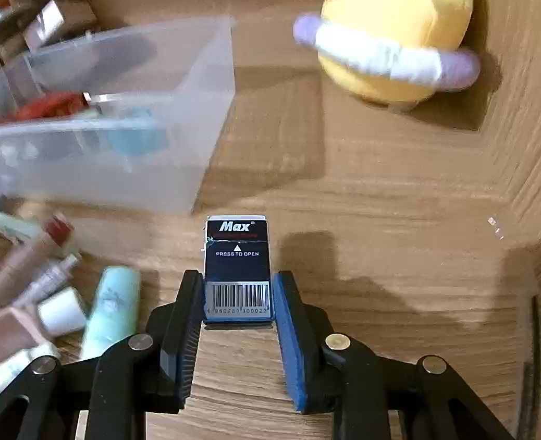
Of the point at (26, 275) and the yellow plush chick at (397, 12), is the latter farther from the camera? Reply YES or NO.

YES

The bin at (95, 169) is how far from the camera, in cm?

In this image, the depth of the bin at (95, 169) is roughly 17 centimeters.

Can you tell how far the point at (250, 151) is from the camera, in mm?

The point at (250, 151) appears at a camera distance of 231 millimeters.

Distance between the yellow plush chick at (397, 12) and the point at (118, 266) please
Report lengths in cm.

The yellow plush chick at (397, 12) and the point at (118, 266) sit about 24 centimeters from each other.

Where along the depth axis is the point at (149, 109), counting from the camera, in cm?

The depth of the point at (149, 109) is 28 centimeters.

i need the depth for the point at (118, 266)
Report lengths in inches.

Measured from the camera, the point at (118, 266) is 7 inches away.

